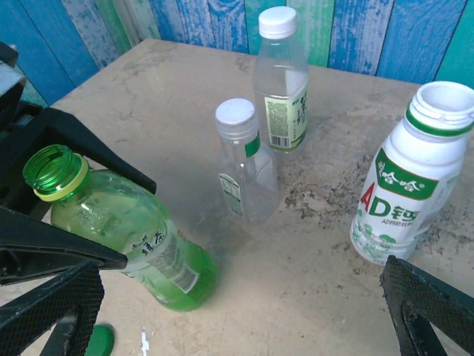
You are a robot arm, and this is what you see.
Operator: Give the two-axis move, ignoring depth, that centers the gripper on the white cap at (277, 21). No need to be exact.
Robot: 35 mm right; 76 mm up
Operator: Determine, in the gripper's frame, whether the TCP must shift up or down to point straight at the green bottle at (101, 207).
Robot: Down
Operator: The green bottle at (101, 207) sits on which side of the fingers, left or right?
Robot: Left
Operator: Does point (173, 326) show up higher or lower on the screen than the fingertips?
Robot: Lower
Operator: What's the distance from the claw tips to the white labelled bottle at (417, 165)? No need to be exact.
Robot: 171 mm
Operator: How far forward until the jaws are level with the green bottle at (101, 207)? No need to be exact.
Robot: 72 mm
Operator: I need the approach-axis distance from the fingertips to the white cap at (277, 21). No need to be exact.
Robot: 259 mm
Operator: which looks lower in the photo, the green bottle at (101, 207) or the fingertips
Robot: The fingertips
